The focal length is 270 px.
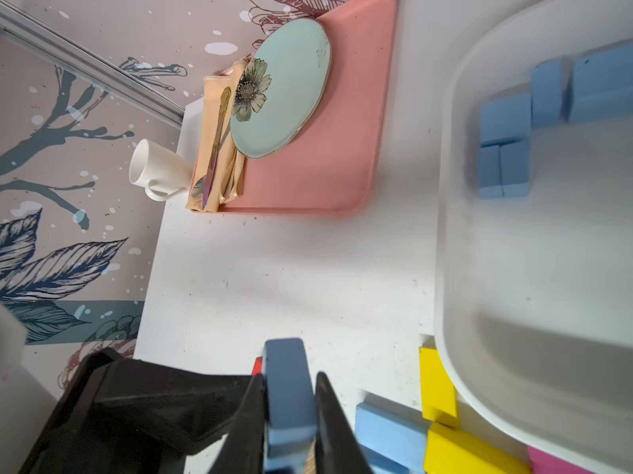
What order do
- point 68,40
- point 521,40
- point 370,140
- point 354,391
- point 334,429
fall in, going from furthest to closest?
point 68,40 → point 370,140 → point 354,391 → point 521,40 → point 334,429

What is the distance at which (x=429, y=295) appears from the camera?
0.250 m

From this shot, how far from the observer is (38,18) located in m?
0.428

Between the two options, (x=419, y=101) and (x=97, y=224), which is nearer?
(x=419, y=101)

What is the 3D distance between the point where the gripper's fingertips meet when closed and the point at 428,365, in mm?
174

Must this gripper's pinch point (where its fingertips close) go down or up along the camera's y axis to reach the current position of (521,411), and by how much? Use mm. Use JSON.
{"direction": "down", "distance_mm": 47}

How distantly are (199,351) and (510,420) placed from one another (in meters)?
0.407

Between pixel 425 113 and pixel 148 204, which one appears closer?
pixel 425 113

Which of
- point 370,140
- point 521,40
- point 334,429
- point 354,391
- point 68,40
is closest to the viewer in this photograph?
point 334,429

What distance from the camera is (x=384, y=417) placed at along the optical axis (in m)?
0.239

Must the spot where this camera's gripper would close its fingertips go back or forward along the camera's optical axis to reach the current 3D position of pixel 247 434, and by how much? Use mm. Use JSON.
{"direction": "back", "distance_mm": 29}

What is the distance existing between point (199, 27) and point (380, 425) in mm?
577

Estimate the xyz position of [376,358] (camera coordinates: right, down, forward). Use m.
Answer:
(0.056, 0.110, 0.266)

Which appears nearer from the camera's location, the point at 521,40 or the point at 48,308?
the point at 521,40

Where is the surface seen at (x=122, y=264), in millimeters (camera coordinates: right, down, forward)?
(-466, 60, 593)

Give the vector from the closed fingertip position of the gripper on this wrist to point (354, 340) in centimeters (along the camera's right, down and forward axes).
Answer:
(4.7, 5.0, 18.6)

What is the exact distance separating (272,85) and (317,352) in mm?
369

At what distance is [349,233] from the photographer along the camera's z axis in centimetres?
30.5

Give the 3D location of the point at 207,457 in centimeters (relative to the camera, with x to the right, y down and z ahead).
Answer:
(-16.7, 31.1, 39.1)

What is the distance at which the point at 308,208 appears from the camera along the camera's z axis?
34.1 centimetres

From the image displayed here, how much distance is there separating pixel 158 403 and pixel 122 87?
695 mm

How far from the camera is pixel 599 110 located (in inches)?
7.81

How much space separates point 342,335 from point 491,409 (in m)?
0.145

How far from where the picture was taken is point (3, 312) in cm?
7.8

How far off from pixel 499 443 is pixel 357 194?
224mm

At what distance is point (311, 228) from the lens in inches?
13.26

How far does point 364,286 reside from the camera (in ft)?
0.935
